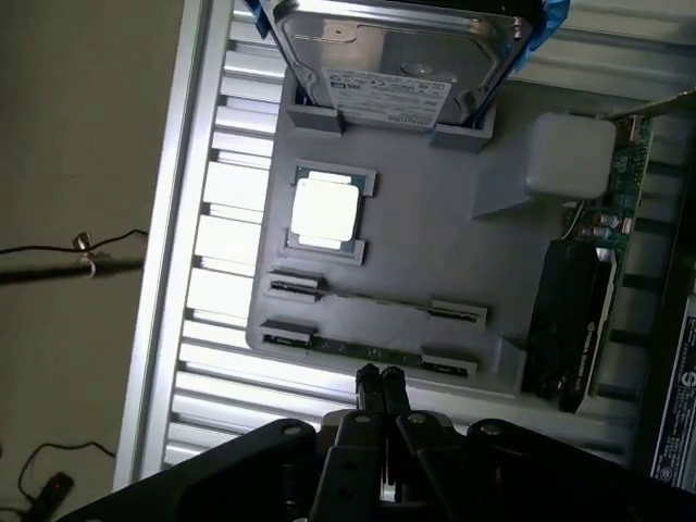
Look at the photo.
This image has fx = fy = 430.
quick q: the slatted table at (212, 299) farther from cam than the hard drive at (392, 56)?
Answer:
Yes.
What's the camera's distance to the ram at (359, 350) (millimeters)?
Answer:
Roughly 286 mm.
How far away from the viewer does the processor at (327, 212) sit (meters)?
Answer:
I'd say 0.283 m.
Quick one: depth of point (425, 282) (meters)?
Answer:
Close to 0.293 m.
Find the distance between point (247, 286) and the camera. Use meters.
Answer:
Roughly 0.313 m from the viewpoint.
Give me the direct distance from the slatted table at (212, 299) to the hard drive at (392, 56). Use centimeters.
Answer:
About 21.5 cm, straight-line.
